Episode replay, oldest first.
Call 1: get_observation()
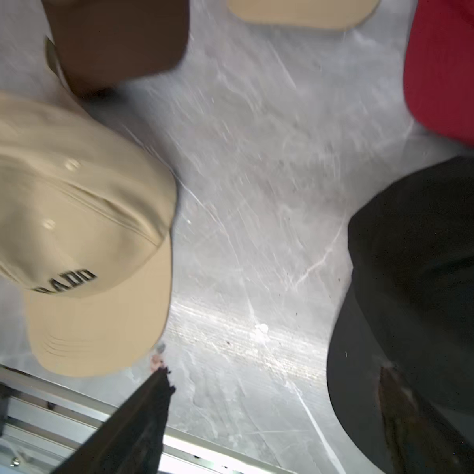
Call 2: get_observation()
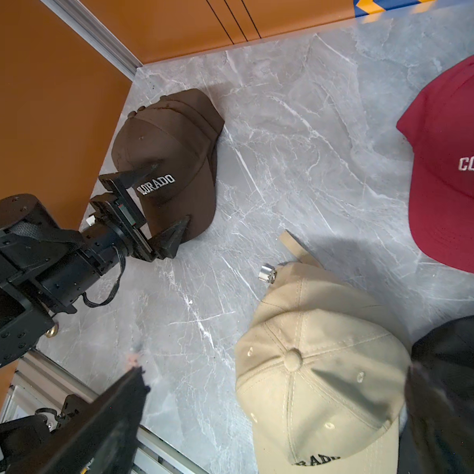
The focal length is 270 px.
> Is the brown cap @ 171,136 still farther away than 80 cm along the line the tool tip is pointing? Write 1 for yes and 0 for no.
0
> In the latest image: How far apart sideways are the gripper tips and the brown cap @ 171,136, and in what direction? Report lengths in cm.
left by 17.6
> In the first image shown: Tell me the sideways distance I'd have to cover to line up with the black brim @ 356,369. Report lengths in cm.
right by 7.3
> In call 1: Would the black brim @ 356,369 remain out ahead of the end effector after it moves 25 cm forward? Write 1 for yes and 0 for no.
0
